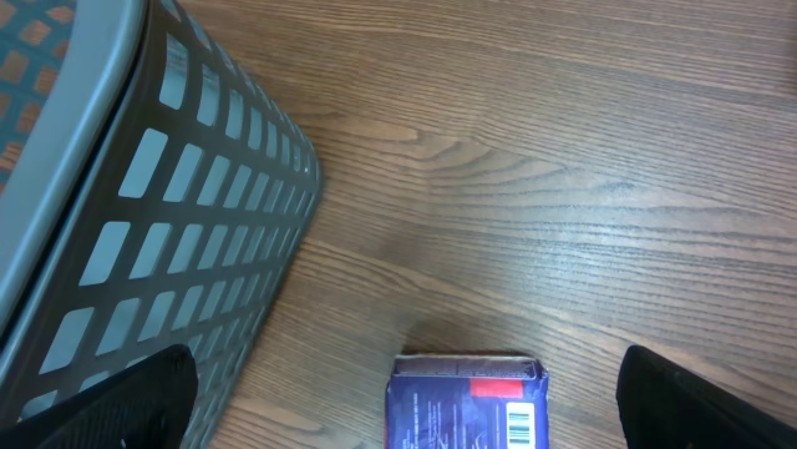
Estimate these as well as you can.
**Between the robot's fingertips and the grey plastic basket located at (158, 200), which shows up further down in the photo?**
In the photo, the robot's fingertips appear further down.

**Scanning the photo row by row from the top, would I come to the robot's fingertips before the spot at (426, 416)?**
Yes.

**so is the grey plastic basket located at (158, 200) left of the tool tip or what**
Yes.

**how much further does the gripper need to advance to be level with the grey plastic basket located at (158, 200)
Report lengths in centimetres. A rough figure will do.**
Roughly 8 centimetres ahead of the tips.

